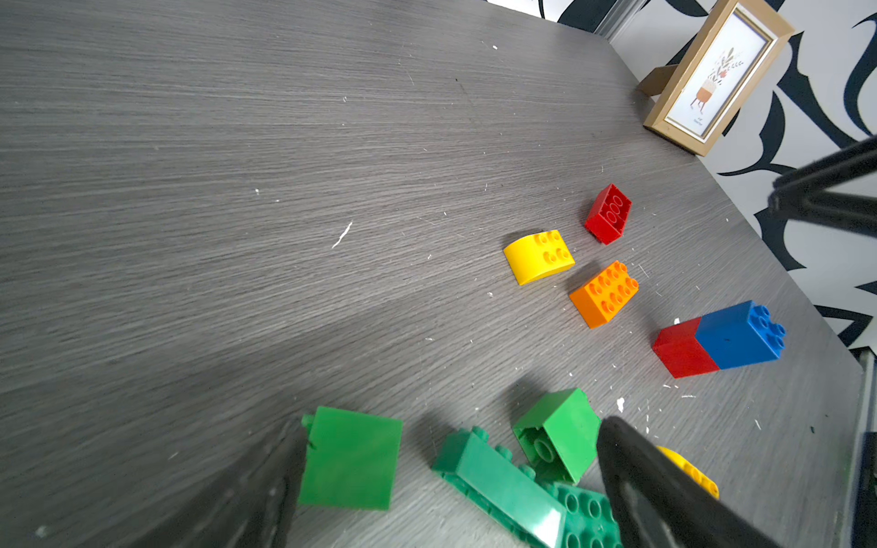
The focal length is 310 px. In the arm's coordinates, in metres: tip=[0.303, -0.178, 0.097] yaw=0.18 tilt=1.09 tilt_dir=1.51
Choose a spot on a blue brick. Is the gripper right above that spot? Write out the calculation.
Blue brick: at (738, 335)
Where the gripper would land: (398, 447)
Offset right in the image: about 0.250 m
Offset up in the image: about 0.072 m
Image right, in the arm's axes = (cos(yaw), sin(yaw)) = (cos(0.18), sin(0.18)) = (0.984, 0.179)
Image up, in the arm's axes = (-sin(yaw), cos(yaw)) = (-0.179, 0.984)
Move = offset right * image right + offset up * image up = 0.250 * (0.984, 0.179) + 0.072 * (-0.179, 0.984) = (0.233, 0.116) m
New position = tip + move = (0.303, -0.178) + (0.233, 0.116) = (0.536, -0.062) m
Length of the move = sqrt(0.233^2 + 0.116^2) = 0.260 m
Lined up (within 0.02 m)? 0.260 >= 0.02, so no
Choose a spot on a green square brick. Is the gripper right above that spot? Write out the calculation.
Green square brick: at (354, 442)
Where the gripper would land: (398, 447)
Offset right in the image: about -0.020 m
Offset up in the image: about 0.001 m
Image right, in the arm's axes = (cos(yaw), sin(yaw)) = (cos(0.18), sin(0.18)) = (0.984, 0.179)
Image up, in the arm's axes = (-sin(yaw), cos(yaw)) = (-0.179, 0.984)
Move = offset right * image right + offset up * image up = -0.020 * (0.984, 0.179) + 0.001 * (-0.179, 0.984) = (-0.020, -0.003) m
New position = tip + move = (0.303, -0.178) + (-0.020, -0.003) = (0.283, -0.181) m
Length of the move = sqrt((-0.020)^2 + (-0.003)^2) = 0.02022 m
Lined up (within 0.02 m)? 0.02022 >= 0.02, so no
